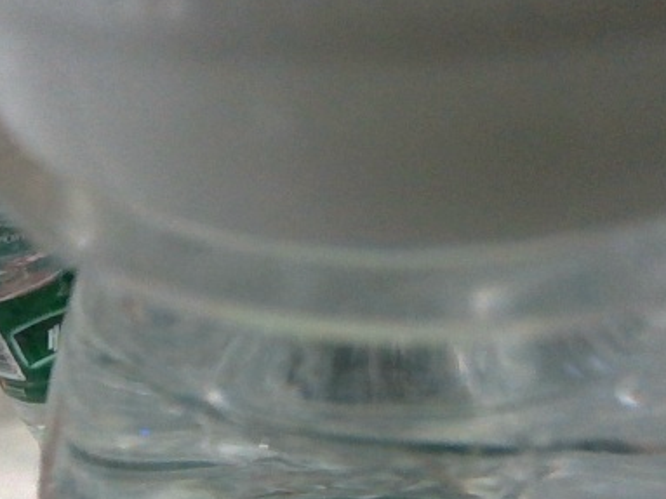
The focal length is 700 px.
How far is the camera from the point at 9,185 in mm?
216

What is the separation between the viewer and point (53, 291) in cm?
25.1

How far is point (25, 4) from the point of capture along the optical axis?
0.818 ft

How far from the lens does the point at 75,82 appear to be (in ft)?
0.86

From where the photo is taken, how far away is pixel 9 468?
331 mm

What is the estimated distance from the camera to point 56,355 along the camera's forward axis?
0.26 metres

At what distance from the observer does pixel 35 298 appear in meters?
0.25
